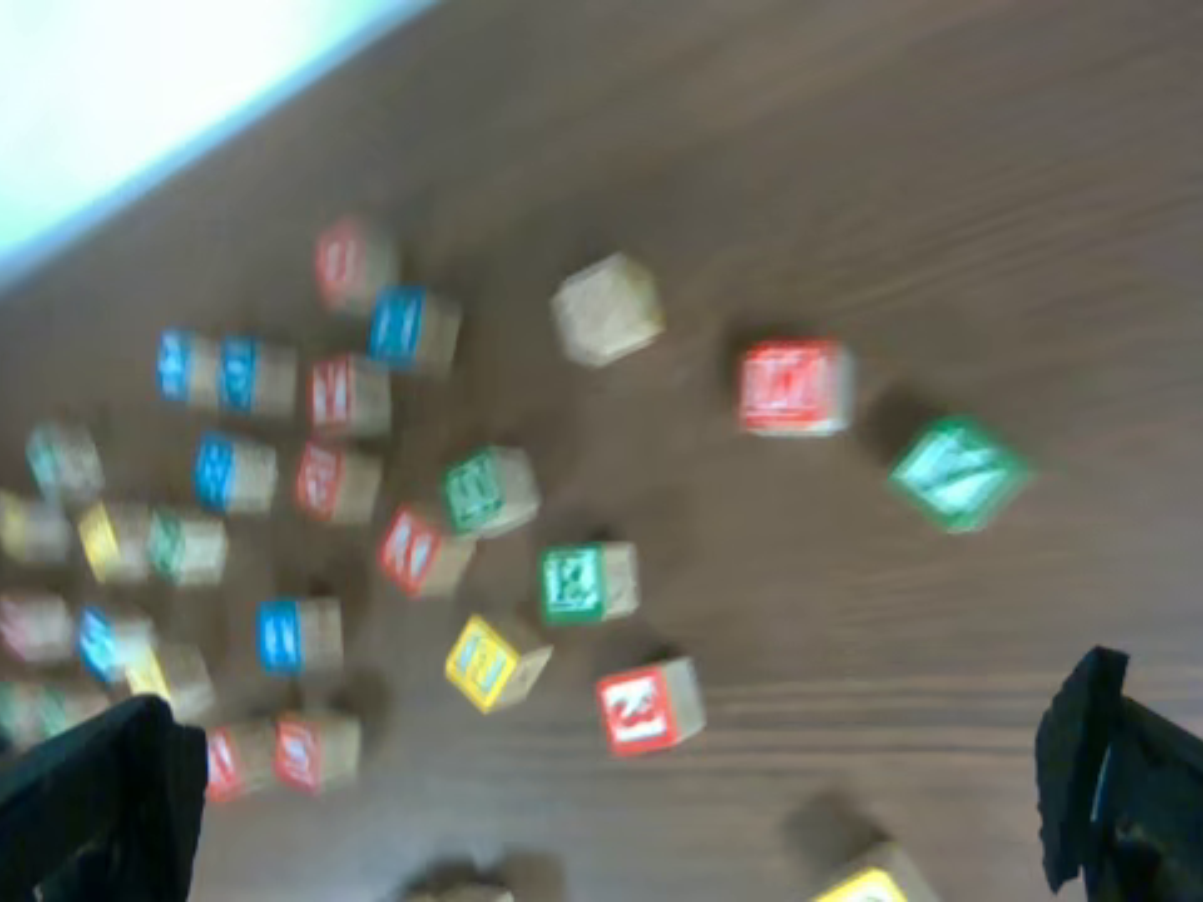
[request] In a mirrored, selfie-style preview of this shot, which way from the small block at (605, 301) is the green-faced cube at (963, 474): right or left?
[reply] left
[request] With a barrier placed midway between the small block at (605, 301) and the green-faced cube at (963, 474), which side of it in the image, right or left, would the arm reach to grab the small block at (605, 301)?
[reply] left
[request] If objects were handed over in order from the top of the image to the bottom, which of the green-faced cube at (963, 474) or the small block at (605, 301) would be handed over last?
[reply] the green-faced cube
